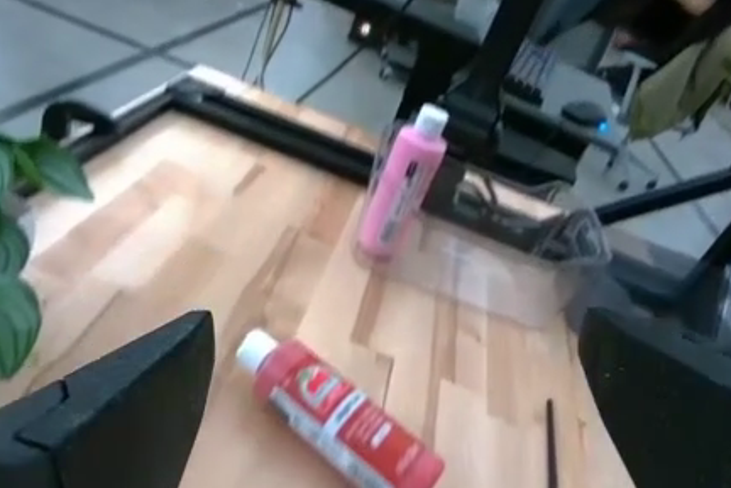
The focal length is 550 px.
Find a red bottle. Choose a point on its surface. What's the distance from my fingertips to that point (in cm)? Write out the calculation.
Where the fingertips would meet: at (399, 331), depth ~ 11.0 cm
Red bottle: at (344, 424), depth ~ 35.4 cm
Ahead = object depth - fingertip depth = 35.4 - 11.0 = 24.4 cm
Right of the fingertips ~ -1.3 cm
Down from the fingertips ~ 10.3 cm
Total distance = sqrt(ahead**2 + right**2 + down**2) = sqrt(24.4**2 + (-1.3)**2 + 10.3**2) = 26.5 cm
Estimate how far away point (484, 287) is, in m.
0.613
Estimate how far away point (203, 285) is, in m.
0.477
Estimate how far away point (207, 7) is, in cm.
397.1
